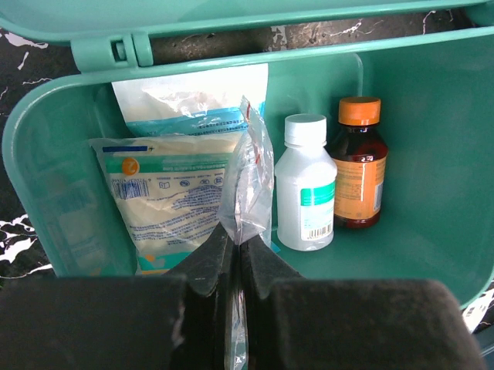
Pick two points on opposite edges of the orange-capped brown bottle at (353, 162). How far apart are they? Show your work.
Actual span ≈ 3.7 cm
Edges: (335, 162), (385, 162)
Span in pixels = 385 - 335 = 50 px
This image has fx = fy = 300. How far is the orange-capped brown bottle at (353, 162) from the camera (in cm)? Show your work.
Depth = focal length × actual span / span in pixels = 300 × 3.7 / 50 = 22.2 cm
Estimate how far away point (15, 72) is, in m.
0.17
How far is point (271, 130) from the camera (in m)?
0.23
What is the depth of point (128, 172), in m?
0.17
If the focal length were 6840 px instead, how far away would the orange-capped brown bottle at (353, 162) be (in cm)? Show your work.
Depth = focal length × actual span / span in pixels = 6840 × 3.7 / 50 = 506.2 cm
